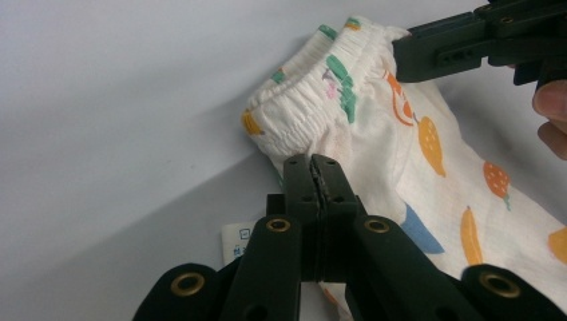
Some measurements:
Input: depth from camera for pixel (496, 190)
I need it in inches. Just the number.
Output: 6.9
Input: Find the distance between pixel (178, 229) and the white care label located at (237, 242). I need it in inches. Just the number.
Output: 0.9
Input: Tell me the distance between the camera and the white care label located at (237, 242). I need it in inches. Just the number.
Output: 4.3
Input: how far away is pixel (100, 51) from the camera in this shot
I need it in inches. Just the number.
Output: 4.7
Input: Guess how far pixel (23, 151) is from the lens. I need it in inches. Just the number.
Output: 3.7
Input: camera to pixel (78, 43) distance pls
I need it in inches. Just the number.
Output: 4.6
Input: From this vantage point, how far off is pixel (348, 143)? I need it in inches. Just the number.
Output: 4.0
